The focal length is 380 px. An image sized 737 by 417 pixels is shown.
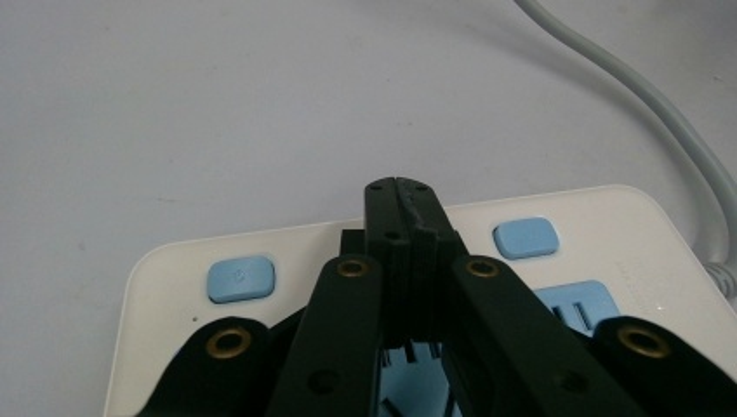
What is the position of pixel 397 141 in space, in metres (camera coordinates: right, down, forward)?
(0.013, -0.031, 0.172)

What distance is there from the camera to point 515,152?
0.555ft

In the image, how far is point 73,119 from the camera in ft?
0.580

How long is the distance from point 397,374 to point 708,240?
0.141m

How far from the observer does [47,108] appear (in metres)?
0.180

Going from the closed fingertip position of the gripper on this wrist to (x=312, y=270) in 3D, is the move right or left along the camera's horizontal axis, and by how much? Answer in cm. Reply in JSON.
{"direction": "left", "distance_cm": 2.6}

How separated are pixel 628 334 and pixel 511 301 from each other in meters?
0.018

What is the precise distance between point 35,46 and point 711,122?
35.2cm

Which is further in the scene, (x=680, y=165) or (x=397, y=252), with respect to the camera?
(x=680, y=165)

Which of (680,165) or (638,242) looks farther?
(680,165)

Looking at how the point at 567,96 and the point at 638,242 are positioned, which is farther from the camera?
the point at 567,96

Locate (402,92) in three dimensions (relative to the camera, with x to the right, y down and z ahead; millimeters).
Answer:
(17, -58, 188)

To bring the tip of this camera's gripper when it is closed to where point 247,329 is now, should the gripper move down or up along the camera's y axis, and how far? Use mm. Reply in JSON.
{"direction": "down", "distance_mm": 18}

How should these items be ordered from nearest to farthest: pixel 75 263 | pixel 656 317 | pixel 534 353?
pixel 534 353 < pixel 656 317 < pixel 75 263

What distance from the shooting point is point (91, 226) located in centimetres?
14.7

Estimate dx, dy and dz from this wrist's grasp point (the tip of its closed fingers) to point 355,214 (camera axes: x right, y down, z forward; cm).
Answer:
(-1.5, 0.0, 4.1)

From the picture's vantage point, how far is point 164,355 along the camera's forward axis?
0.095 metres

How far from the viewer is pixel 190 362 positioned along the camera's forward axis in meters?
0.056

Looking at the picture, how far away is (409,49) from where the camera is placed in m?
0.206

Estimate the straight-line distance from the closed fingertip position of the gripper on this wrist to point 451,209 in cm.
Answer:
1.9

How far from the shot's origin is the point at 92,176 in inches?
6.29

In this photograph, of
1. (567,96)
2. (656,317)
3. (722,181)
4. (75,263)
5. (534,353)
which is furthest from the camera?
(567,96)

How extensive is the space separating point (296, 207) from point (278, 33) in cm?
11.7

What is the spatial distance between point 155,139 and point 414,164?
0.387 ft

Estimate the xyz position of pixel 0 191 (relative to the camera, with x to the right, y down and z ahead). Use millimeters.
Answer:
(-152, -7, 155)

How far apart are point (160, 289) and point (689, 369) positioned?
0.115 m

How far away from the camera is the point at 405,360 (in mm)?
85
